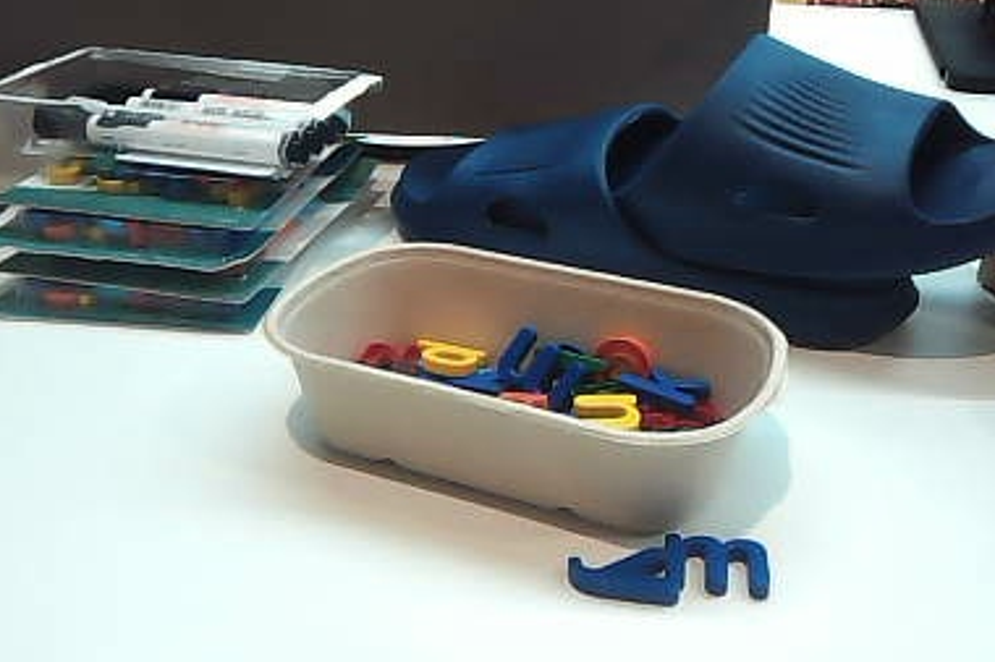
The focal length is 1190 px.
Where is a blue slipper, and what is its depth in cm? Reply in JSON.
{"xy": [813, 171], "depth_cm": 50.4}
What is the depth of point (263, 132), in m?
0.576
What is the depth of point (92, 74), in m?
0.639
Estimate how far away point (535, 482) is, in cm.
40.4
